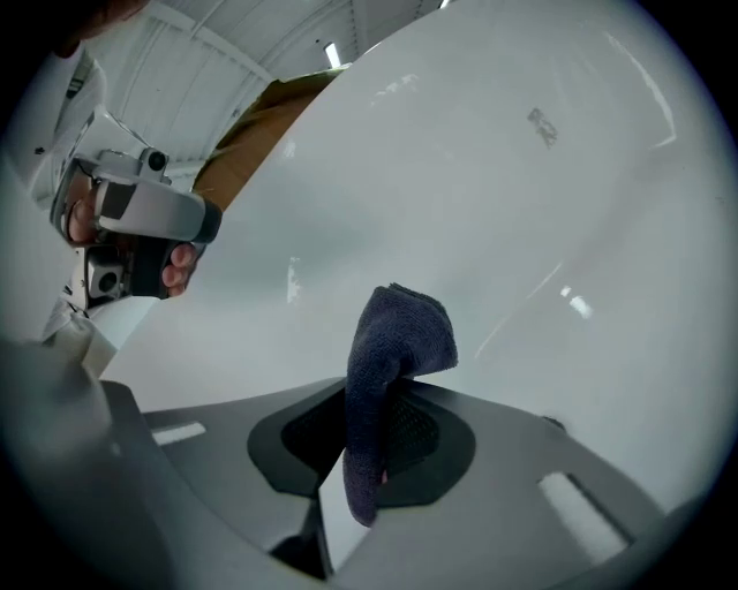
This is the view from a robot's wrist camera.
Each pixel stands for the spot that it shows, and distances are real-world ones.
Measured point to point, the spot at pixel (305, 399) and the spot at pixel (269, 370) are twenty centimetres apart.
The Euclidean distance from the spot at pixel (366, 432) to the cloth at pixel (397, 346) measures five centimetres.
The cloth at pixel (397, 346) lies at roughly eight centimetres from the camera.
Between the spot at pixel (411, 249) and the spot at pixel (248, 314), the distance is twenty-four centimetres.
The spot at pixel (406, 271) lies at roughly twenty-three centimetres from the camera.
The spot at pixel (434, 233) lies at roughly twenty-two centimetres from the camera.
The spot at pixel (366, 432) has a depth from the camera of eight centimetres.
In this image, the depth of the spot at pixel (248, 314) is roughly twenty-one centimetres.
